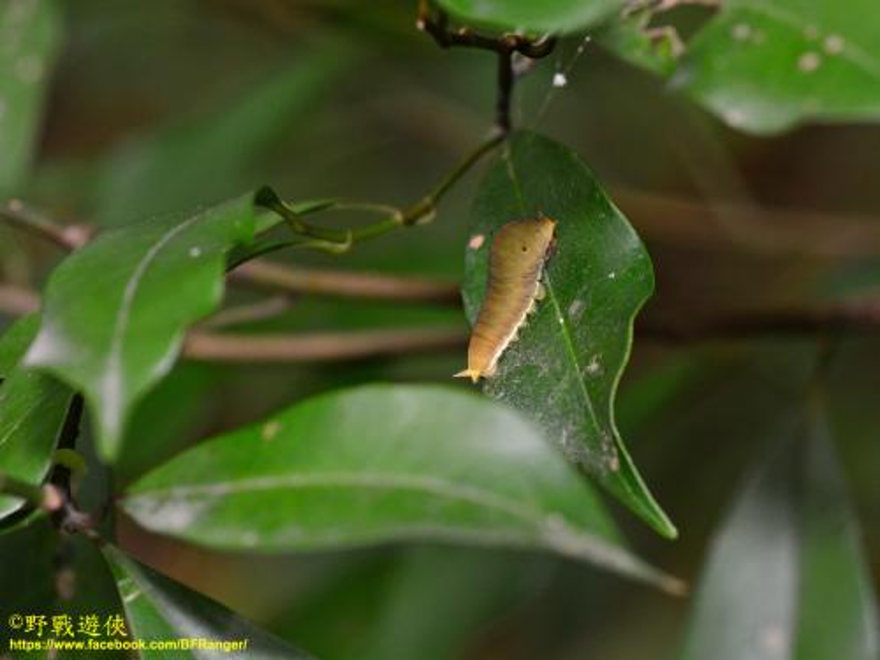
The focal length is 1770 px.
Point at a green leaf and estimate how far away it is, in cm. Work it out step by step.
Pixel: (382, 481)
Endpoints: (139, 481), (588, 486)
Span in the image = √((588 - 139)² + (486 - 481)²) = 449 px
True span ≈ 9.0 cm
Distance = focal length · true span / span in the image = 1770 · 9.0 / 449 = 35.5 cm
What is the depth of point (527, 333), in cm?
42.0
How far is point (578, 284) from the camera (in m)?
0.414
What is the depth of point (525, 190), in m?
0.438
